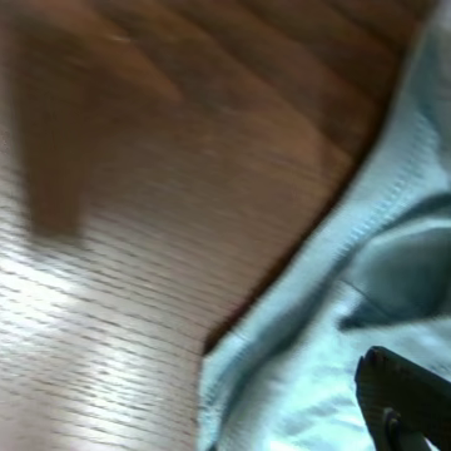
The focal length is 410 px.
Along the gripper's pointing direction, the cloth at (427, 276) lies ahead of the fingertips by 5.1 cm.
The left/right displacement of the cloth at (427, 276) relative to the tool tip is 9.1 cm to the right.
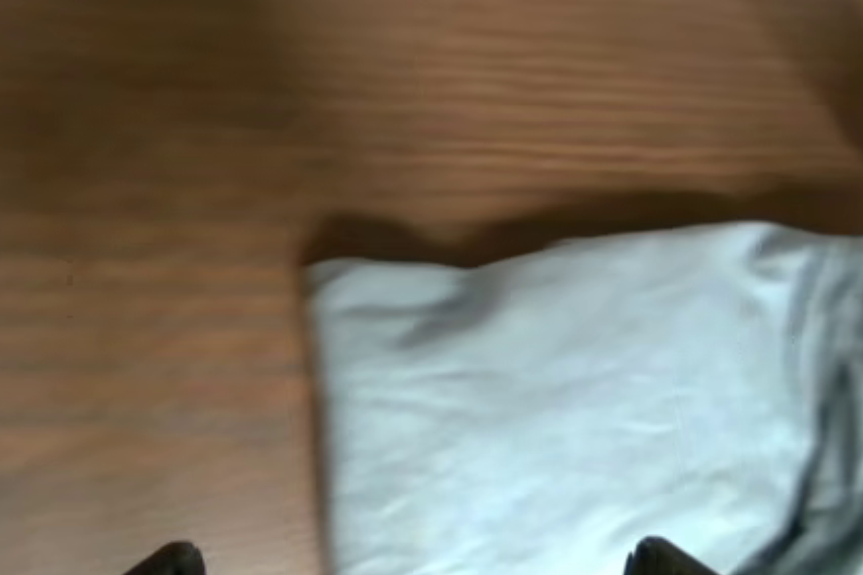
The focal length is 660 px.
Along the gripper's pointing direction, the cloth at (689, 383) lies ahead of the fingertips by 15.8 cm.
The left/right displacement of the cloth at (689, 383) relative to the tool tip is 10.9 cm to the right.
